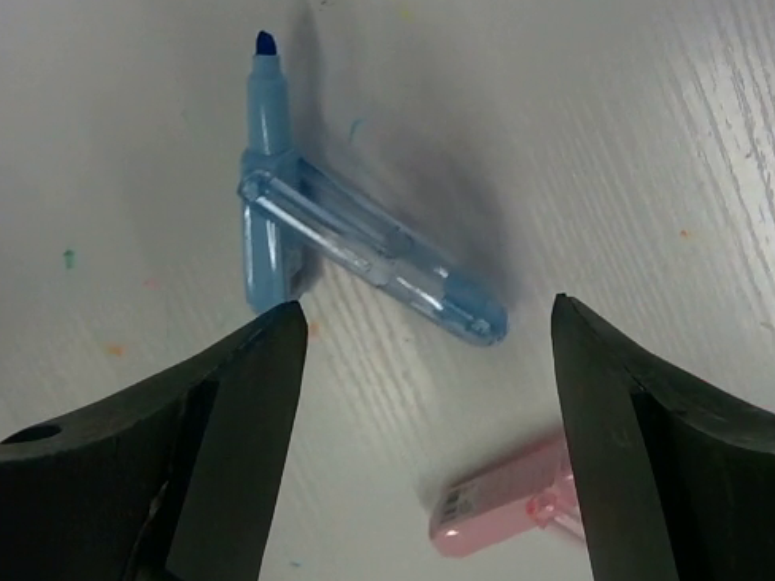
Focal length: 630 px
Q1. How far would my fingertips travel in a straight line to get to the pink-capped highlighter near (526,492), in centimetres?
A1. 7.0cm

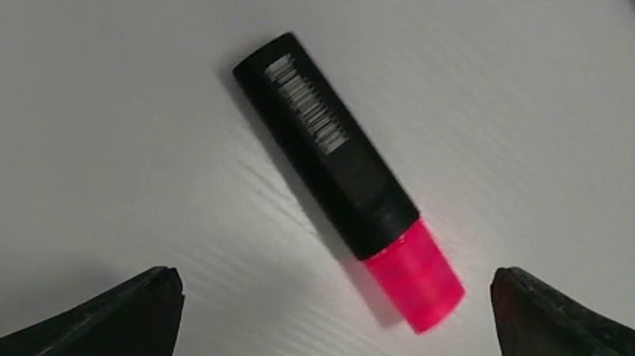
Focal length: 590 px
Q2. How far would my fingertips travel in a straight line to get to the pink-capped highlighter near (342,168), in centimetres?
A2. 4.3cm

